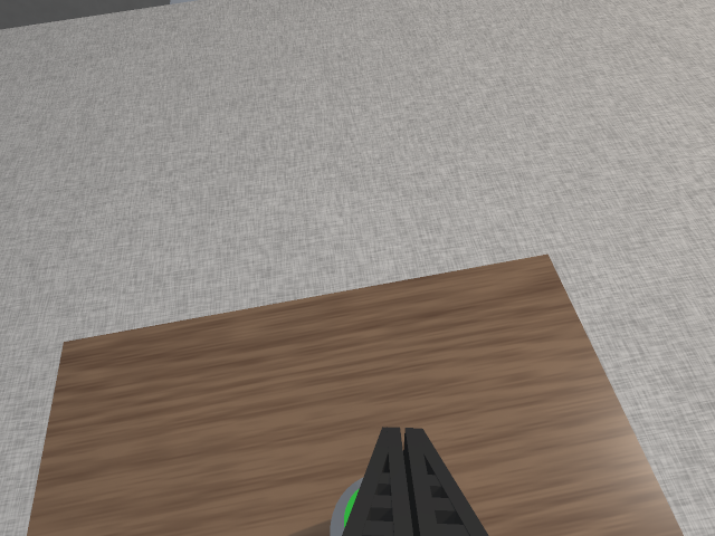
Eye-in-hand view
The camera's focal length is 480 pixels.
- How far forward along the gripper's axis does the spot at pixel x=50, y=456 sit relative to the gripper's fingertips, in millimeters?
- Projected onto the approach axis, the distance from the fingertips to the spot at pixel x=50, y=456 comes to 205 millimeters.
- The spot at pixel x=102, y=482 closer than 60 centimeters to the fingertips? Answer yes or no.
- yes
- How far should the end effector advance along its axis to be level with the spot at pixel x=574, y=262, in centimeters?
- Ignoring sideways offset, the spot at pixel x=574, y=262 is ahead of the fingertips along the gripper's pointing direction by 30.6 centimeters.
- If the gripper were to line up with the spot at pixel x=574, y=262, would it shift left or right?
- Measured against the claw, the spot at pixel x=574, y=262 lies right.
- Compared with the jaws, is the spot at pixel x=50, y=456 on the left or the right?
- From the hand's current position, the spot at pixel x=50, y=456 is to the left.
